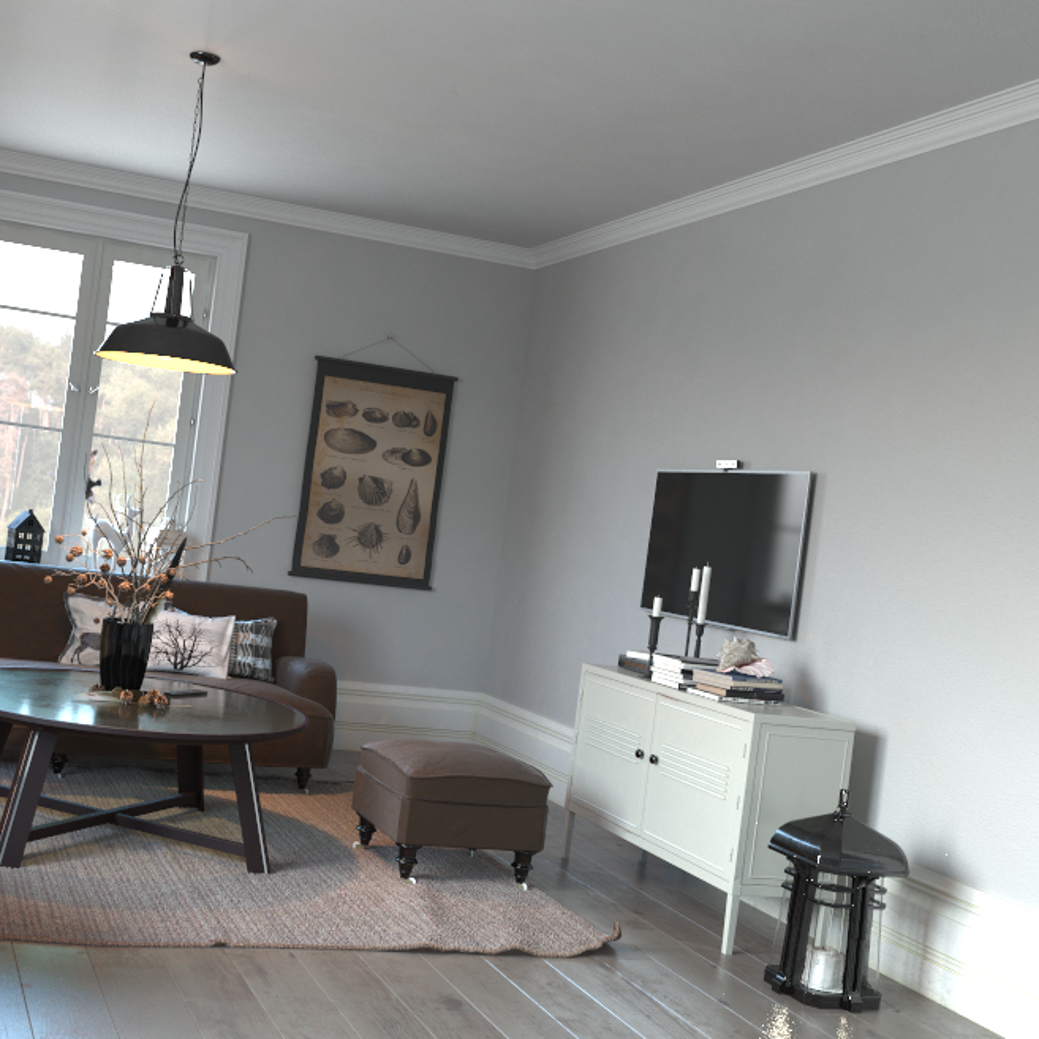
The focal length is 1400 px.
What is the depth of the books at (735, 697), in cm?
477.1
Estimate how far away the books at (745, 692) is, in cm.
476.9
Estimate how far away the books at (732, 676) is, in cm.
476.2
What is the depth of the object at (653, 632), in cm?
517.2
